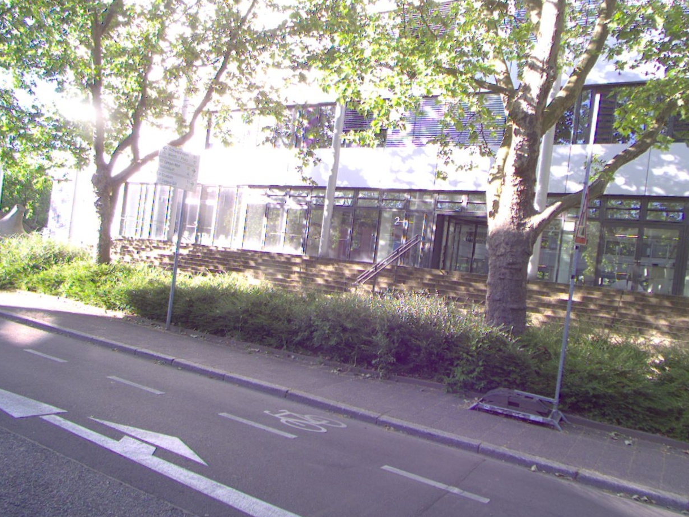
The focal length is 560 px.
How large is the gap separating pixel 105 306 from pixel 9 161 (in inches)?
495

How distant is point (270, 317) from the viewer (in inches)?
415

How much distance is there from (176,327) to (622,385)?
27.0ft

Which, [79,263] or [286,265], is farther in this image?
[286,265]

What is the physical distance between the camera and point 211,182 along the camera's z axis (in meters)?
29.0

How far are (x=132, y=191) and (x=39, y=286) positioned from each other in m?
20.6

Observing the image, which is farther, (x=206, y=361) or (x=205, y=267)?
(x=205, y=267)

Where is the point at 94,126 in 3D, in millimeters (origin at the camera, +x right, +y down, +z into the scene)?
(-7441, -3752, 16595)

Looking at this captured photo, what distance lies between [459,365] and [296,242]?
23.4 m

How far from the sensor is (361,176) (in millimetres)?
24404

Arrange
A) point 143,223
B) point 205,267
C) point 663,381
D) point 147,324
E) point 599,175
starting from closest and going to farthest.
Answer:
1. point 663,381
2. point 599,175
3. point 147,324
4. point 205,267
5. point 143,223

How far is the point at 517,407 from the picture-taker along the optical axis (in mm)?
7260

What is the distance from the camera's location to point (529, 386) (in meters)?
7.79

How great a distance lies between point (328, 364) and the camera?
939cm

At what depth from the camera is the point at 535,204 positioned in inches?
352

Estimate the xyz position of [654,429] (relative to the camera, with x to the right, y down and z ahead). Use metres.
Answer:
(3.92, 2.08, 7.06)

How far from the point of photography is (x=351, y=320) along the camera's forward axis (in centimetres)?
972

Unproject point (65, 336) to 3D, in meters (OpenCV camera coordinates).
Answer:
(-5.06, 1.36, 9.96)

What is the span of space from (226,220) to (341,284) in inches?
930

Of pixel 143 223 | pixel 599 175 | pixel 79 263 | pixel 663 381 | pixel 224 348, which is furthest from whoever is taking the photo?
pixel 143 223

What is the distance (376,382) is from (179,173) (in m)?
5.70

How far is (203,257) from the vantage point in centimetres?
2197

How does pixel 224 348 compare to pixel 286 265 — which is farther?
pixel 286 265
